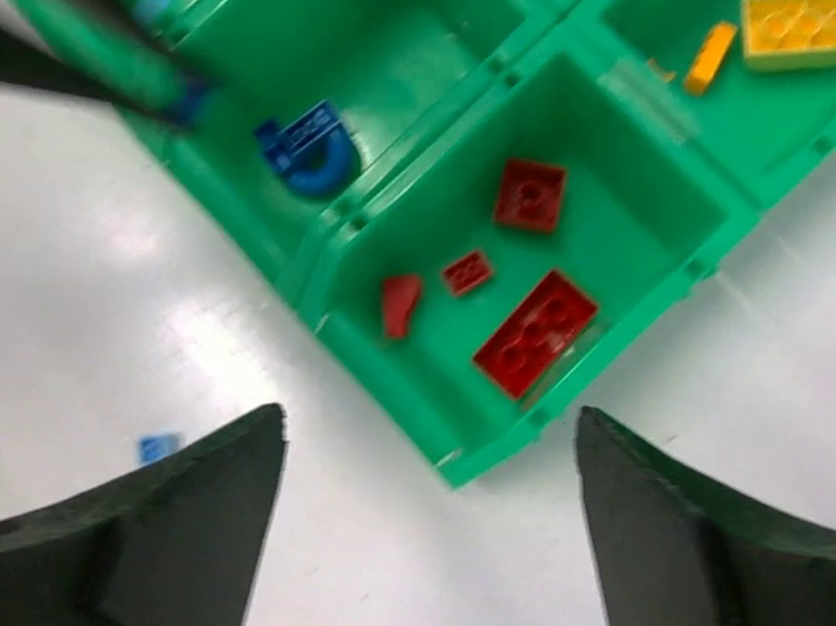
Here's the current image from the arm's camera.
Q1. To get the narrow orange wedge farther from the gripper, should someone slide it right or left in the camera image?
Options: left | right
A1. right

Q2. Which of the gripper's sides, left or right, faces away from the yellow rectangular brick at (810, 27) from the wrist camera's view?
Options: right | left
A2. left

Q3. Should someone push the narrow orange wedge rightward, as the camera sees it, to bring it within the gripper's reach?
Options: yes | no
A3. no

Q4. Which direction of camera yaw, right or left, would take the yellow rectangular brick at (810, 27) farther from the middle of the image?
Options: left | right
A4. left

